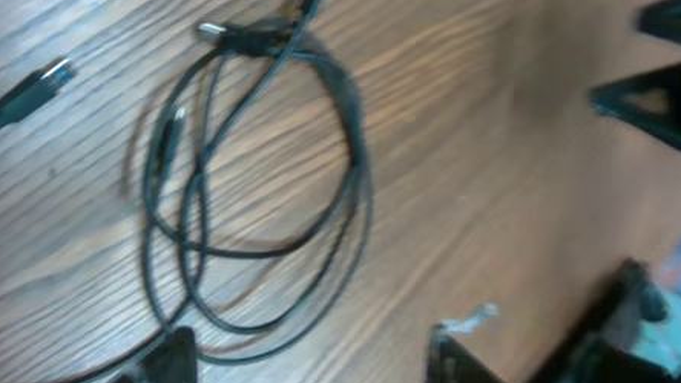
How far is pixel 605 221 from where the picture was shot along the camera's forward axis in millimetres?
560

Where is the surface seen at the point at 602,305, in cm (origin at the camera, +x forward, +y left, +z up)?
(56.5, -28.9, -12.6)

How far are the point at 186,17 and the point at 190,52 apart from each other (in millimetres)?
19

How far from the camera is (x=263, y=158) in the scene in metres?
0.31

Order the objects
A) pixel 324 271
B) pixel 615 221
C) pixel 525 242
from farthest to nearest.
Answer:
pixel 615 221 > pixel 525 242 > pixel 324 271

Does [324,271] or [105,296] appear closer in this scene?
[105,296]

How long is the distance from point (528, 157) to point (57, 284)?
39.1cm

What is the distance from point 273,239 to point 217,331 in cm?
6.7

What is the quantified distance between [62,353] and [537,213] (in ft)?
1.35

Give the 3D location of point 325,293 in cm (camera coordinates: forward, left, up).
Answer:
(35.3, 1.1, -7.2)

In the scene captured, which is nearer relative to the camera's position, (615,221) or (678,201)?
(615,221)

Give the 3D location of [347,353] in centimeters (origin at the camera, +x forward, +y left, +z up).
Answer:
(37.2, -0.5, -12.0)

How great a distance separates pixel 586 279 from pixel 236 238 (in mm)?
419

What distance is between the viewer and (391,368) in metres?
0.40

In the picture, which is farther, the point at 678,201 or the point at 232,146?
the point at 678,201

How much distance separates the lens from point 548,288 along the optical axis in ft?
1.69

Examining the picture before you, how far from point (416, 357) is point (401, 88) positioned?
0.22 meters

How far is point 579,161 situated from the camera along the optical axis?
51.4cm

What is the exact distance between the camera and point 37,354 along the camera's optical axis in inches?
9.88

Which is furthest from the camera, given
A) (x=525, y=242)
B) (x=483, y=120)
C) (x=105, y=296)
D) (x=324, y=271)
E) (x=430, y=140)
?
(x=525, y=242)

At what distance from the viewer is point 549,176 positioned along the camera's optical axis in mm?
489

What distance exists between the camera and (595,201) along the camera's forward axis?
543 millimetres

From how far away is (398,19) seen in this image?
1.166 feet
